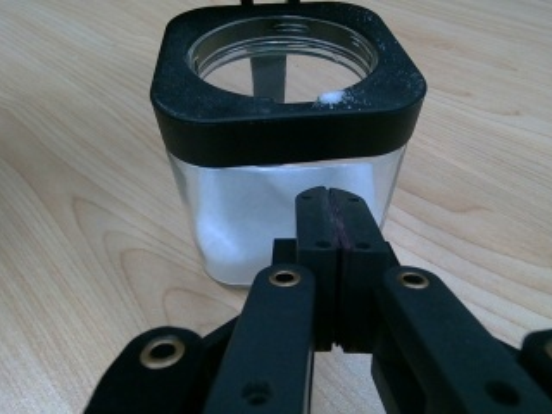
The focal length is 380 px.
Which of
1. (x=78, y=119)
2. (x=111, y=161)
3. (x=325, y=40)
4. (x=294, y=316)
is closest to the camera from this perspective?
(x=294, y=316)

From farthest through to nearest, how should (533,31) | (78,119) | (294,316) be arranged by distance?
(533,31)
(78,119)
(294,316)

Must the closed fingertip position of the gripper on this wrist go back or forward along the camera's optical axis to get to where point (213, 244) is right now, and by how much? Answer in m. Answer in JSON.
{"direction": "forward", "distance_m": 0.020}

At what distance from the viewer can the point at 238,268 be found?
13.7cm

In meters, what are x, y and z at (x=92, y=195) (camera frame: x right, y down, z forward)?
(-0.090, -0.006, 0.189)

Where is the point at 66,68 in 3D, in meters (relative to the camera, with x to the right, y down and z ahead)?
(-0.151, -0.100, 0.278)

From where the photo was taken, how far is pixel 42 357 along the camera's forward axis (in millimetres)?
135

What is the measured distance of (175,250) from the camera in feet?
0.540

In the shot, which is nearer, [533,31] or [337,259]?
[337,259]

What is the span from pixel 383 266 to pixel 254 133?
43 mm

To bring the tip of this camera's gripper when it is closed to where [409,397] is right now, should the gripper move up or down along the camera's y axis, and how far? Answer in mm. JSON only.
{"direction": "down", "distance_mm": 26}

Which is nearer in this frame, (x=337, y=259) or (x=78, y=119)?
(x=337, y=259)

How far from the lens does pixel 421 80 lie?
9.7 centimetres

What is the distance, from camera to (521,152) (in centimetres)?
20.4

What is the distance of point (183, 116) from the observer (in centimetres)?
9.0

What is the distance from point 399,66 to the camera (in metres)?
0.103

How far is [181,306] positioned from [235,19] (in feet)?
0.346

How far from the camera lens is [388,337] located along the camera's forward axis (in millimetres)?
71

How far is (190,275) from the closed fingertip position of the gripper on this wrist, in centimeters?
7.0

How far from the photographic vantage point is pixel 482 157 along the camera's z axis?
202 mm

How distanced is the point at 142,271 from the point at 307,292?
108mm

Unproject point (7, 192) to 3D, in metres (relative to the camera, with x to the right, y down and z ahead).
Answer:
(-0.133, -0.007, 0.192)

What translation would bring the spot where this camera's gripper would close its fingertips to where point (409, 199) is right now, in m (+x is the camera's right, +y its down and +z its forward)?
(0.051, -0.010, 0.070)

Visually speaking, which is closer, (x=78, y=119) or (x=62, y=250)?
(x=62, y=250)

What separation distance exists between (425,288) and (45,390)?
12.8 cm

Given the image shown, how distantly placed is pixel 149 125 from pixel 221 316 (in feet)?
0.445

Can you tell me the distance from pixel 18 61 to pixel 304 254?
0.308 metres
